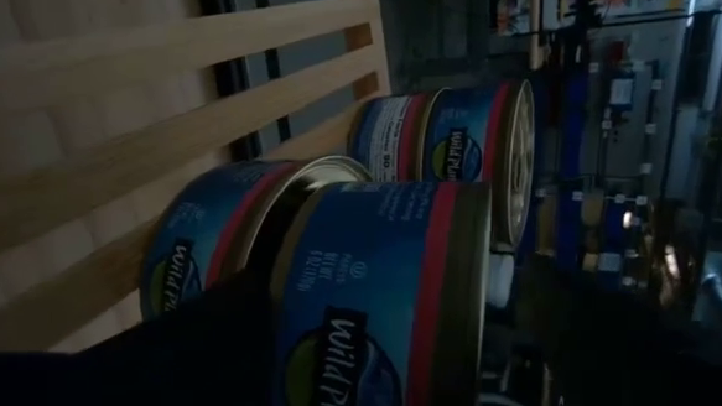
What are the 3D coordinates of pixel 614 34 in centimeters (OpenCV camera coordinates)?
(220.0, -146.6, 340.6)

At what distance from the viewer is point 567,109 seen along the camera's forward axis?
344.4 centimetres

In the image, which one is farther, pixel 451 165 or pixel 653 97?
pixel 653 97

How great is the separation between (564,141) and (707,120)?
3.931ft

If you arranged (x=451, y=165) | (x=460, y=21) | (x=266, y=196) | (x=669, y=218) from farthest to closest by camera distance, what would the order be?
(x=669, y=218) > (x=460, y=21) > (x=451, y=165) > (x=266, y=196)

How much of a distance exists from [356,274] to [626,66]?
168.39 inches

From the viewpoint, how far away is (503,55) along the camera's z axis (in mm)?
2712

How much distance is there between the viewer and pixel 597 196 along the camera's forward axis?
3.757 meters

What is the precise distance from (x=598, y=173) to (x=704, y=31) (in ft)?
4.495

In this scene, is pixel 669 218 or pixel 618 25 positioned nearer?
pixel 618 25

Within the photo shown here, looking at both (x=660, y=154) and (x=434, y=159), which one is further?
(x=660, y=154)

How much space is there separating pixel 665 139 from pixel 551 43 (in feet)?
6.509

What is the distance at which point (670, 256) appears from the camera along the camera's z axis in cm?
372.9

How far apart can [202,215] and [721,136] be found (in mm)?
4561

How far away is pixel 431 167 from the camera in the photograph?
198 millimetres

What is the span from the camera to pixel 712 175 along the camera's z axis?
346.5 cm

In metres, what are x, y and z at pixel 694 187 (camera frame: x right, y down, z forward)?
(3.004, -0.139, 3.542)

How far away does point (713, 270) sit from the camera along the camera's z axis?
11.740ft

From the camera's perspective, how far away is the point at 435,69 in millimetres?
2850

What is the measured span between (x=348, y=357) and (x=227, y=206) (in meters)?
0.058

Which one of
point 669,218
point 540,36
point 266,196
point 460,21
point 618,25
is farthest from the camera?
point 669,218

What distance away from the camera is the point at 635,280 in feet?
12.774

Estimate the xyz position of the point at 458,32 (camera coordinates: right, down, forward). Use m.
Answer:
(0.707, -1.230, 2.875)
